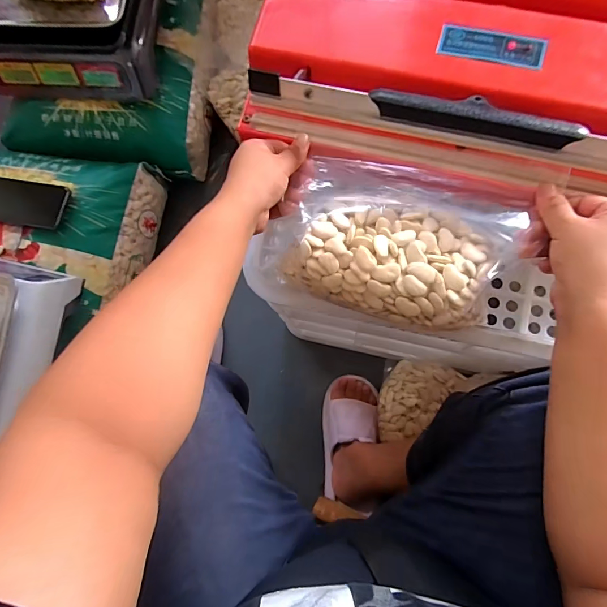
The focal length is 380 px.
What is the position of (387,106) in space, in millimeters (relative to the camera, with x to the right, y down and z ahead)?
(74, -169, 341)

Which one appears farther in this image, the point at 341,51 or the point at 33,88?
the point at 33,88

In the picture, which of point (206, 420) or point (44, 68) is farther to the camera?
point (44, 68)

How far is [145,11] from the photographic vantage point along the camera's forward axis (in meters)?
0.689

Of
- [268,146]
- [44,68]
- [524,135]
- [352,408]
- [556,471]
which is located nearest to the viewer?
[556,471]

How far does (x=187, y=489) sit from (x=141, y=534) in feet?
0.216

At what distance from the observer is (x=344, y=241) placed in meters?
0.346

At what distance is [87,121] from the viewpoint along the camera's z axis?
2.440 ft

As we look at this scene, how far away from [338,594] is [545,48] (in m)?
0.450

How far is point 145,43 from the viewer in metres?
0.692

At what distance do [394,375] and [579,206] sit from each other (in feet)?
1.299

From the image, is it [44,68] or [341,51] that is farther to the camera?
[44,68]

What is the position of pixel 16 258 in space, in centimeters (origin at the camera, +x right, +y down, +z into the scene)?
(-48.6, -7.3, 66.2)

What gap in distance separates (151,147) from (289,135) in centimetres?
46.6

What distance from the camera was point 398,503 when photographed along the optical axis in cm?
40.7

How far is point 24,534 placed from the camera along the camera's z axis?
0.167 meters

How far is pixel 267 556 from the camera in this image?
1.084 feet

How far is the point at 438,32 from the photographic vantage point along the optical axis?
1.165ft

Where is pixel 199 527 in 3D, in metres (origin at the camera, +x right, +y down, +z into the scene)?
(-0.082, 0.180, 0.291)

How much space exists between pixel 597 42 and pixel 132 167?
689mm

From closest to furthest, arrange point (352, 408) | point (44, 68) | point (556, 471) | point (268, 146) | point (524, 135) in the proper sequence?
point (556, 471) → point (524, 135) → point (268, 146) → point (352, 408) → point (44, 68)

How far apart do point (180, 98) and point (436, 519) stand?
79.8cm

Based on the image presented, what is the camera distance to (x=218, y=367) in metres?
0.370
